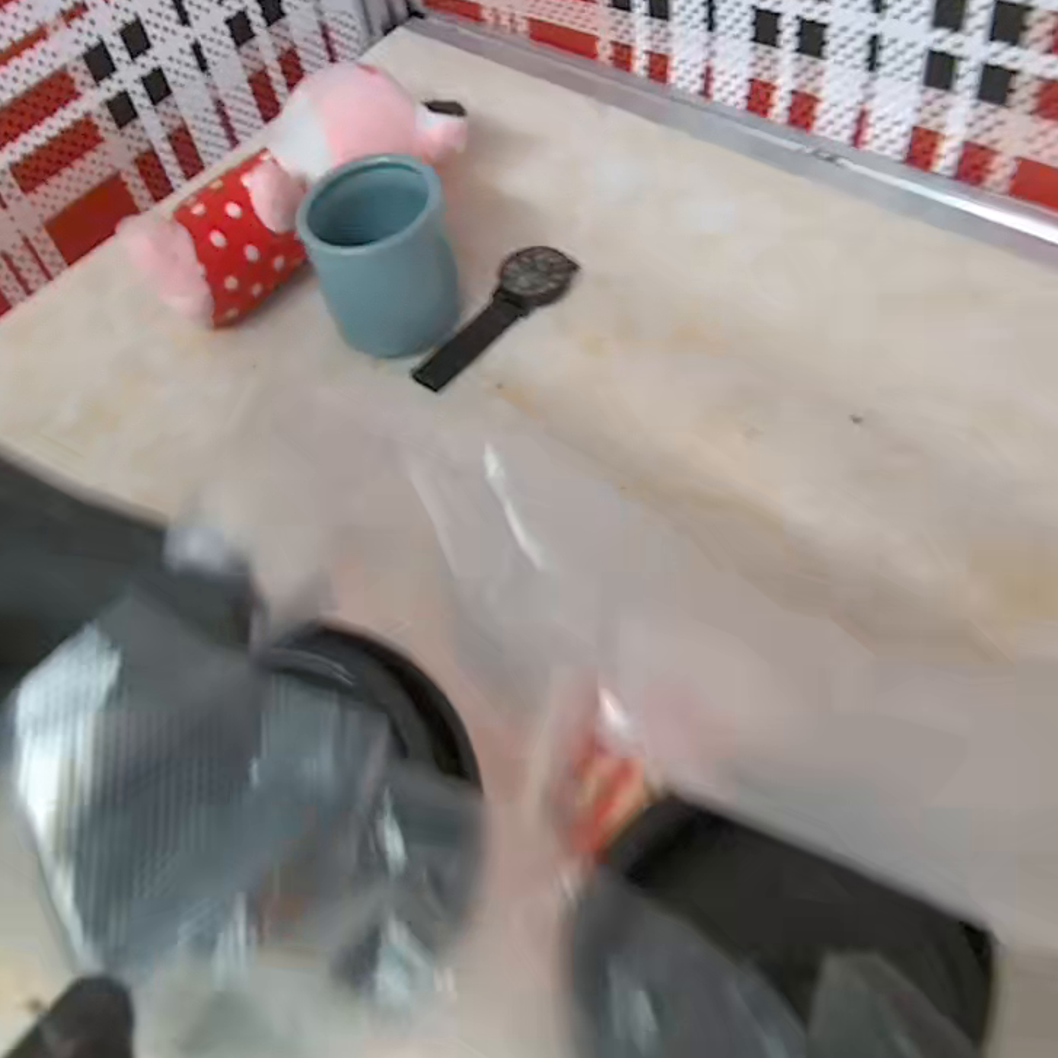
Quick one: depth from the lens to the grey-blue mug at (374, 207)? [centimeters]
around 53.3 centimeters
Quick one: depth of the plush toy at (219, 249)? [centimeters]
around 53.3 centimeters
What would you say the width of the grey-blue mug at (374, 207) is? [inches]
around 2.8 inches
